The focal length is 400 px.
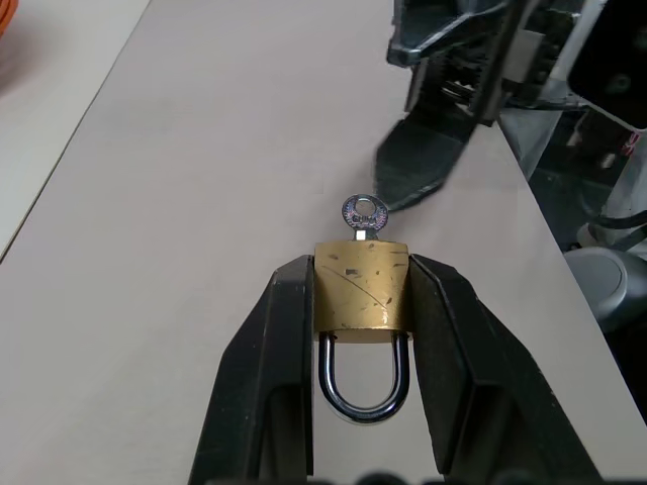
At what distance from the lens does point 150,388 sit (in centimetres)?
20.5

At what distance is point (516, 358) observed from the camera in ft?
0.216

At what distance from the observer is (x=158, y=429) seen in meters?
0.193

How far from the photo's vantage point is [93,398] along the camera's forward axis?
201mm

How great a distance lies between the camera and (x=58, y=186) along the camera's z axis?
29.4 centimetres

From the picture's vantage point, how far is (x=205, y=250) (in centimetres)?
26.1

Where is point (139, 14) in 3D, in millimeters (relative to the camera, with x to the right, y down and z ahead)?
(-222, -278, 477)

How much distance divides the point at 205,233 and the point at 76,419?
12.7 centimetres

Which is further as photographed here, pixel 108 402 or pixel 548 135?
pixel 548 135

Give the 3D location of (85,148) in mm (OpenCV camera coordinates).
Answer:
(-193, -78, 321)

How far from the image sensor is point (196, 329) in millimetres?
226

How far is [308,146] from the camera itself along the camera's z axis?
0.329 m

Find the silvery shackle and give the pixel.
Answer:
(362,388)

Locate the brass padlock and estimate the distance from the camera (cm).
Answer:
[362,287], 9.4 cm

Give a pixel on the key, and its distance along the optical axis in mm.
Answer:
[364, 213], 110 mm

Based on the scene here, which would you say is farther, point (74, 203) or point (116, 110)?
point (116, 110)

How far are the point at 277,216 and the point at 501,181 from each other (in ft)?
0.569

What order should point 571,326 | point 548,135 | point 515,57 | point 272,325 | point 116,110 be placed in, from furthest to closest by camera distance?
1. point 548,135
2. point 116,110
3. point 571,326
4. point 515,57
5. point 272,325

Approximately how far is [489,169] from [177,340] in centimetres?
25.8

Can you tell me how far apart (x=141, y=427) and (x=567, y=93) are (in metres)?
0.252
